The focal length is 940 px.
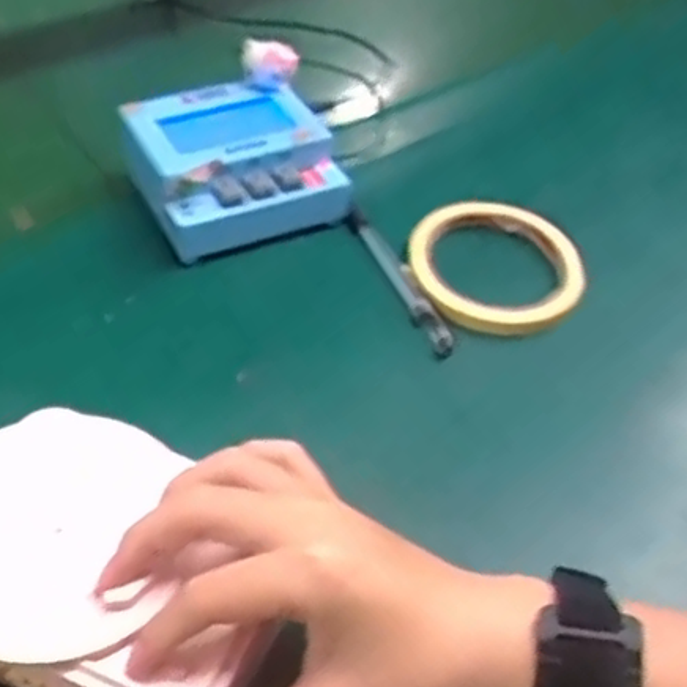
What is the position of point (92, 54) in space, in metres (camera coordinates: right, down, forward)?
(-0.197, -0.227, 0.735)

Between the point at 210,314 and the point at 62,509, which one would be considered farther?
the point at 210,314

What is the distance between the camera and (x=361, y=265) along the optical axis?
524 millimetres

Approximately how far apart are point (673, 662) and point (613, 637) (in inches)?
0.85

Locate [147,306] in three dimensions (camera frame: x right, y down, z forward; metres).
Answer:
(-0.112, -0.021, 0.531)

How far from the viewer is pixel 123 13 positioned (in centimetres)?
76.1

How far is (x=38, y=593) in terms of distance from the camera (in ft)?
1.073

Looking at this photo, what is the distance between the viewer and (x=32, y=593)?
1.072 ft

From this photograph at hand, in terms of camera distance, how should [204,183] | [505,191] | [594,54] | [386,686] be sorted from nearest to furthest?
[386,686]
[204,183]
[594,54]
[505,191]

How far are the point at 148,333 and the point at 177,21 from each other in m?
0.322

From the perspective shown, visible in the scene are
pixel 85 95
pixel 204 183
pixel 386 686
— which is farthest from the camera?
pixel 85 95

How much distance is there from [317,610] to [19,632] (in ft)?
0.343

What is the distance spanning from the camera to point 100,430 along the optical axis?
37.4cm

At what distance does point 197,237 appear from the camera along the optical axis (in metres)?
0.503

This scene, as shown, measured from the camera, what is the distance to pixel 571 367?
0.488 m

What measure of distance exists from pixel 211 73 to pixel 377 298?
0.281 m

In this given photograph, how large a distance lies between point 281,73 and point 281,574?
341 mm

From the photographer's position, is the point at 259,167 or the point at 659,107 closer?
the point at 259,167

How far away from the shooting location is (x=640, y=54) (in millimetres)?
870

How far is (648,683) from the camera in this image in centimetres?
31.5

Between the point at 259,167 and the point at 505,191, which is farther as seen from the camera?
the point at 505,191

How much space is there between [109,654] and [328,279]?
26.4 cm

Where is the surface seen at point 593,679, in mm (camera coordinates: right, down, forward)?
(83, 113, 316)
